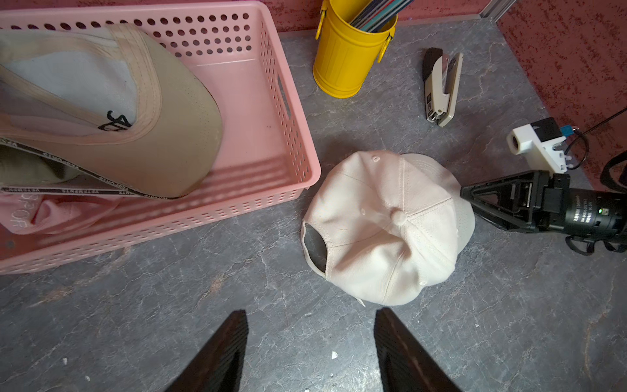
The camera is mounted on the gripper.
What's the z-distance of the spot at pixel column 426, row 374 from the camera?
6.1 centimetres.
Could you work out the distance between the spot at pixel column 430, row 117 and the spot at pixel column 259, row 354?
43.9 centimetres.
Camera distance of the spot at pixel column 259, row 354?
26.3 centimetres.
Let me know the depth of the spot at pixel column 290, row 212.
31.5 centimetres.
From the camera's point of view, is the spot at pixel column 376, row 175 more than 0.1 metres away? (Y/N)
Y.
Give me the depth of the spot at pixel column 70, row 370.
22.8 centimetres.
